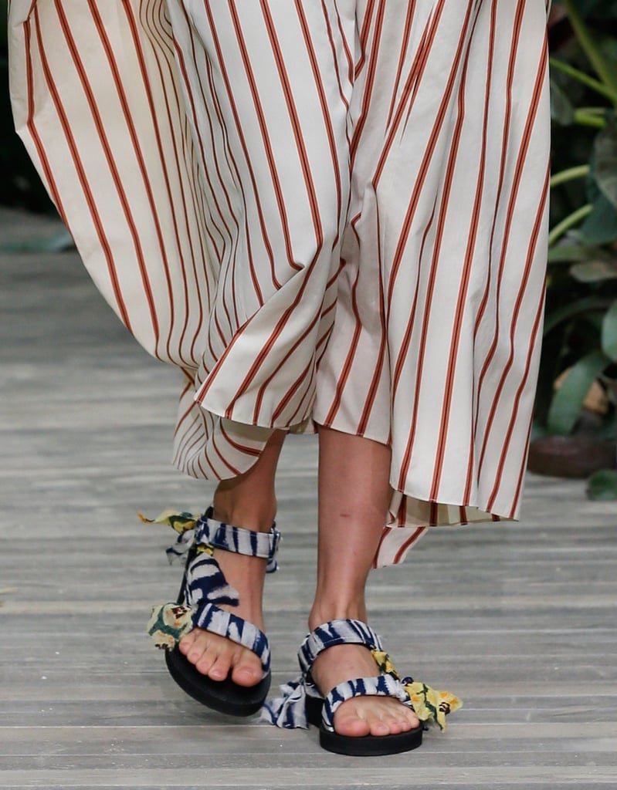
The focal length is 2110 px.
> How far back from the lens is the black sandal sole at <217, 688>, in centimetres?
218.3
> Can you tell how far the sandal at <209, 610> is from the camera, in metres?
2.221
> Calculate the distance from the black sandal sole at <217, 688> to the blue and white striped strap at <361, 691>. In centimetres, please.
15.4
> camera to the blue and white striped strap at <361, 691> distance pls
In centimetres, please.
214.3
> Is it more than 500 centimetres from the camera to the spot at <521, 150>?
No
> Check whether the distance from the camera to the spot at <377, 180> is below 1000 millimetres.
No
